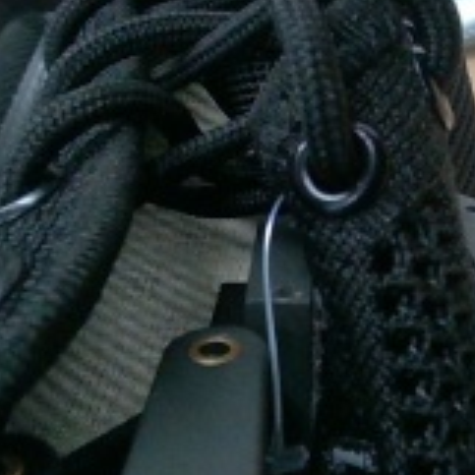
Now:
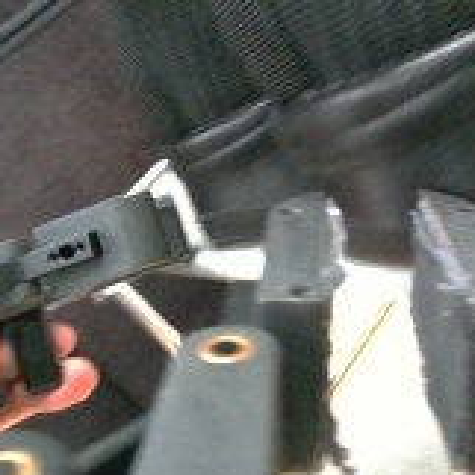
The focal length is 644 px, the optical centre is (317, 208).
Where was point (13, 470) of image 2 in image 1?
on the gripper
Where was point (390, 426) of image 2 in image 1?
hidden
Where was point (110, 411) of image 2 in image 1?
out of view
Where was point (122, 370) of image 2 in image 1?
out of view
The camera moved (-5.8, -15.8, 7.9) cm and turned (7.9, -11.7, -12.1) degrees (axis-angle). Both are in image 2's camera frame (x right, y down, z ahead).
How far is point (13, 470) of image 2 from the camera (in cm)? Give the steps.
In image 1: it moves with the camera, so can't triangulate
Estimated depth: about 5.5 cm
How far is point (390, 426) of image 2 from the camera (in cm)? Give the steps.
In image 1: hidden, so can't triangulate
Estimated depth: about 38.8 cm
